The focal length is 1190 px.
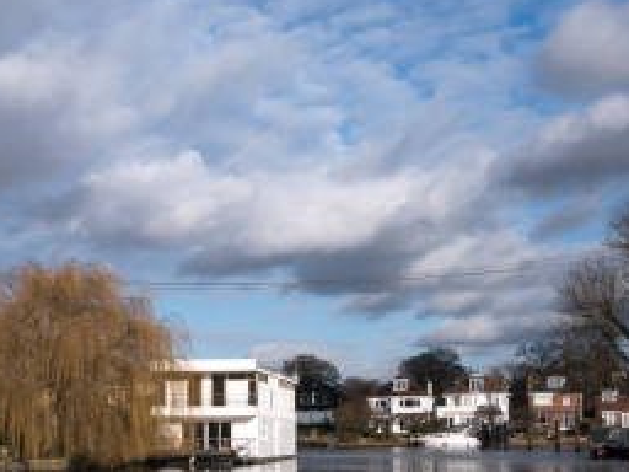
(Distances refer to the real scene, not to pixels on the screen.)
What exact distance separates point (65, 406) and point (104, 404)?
178cm

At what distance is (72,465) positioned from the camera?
52880 mm

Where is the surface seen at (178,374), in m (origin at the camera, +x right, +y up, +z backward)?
(-6.59, -6.72, -56.86)

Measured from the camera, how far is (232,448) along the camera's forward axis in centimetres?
6532

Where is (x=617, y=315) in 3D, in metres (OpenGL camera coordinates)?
(17.36, -4.71, -70.89)

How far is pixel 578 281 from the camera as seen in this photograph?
7232 cm

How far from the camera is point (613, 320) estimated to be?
71.2m

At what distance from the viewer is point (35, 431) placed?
51.7 metres

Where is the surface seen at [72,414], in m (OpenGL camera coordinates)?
(-10.86, -7.99, -52.18)

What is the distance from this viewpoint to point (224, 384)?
70382 mm

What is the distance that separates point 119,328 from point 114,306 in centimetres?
111

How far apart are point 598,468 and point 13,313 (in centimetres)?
3073

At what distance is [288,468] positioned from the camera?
6105 centimetres

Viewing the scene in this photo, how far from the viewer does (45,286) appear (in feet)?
176

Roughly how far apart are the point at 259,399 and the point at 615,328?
21.3 m

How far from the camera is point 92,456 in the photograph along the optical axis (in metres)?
52.3
